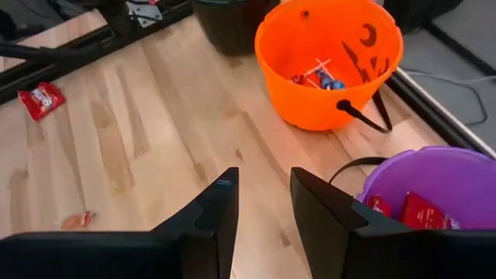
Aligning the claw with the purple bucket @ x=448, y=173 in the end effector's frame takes 19.7 centimeters to the right and 7.0 centimeters down.
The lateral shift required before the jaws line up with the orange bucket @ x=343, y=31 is 13.8 centimeters to the right.
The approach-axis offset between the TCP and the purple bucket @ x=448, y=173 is 13.2 centimeters.
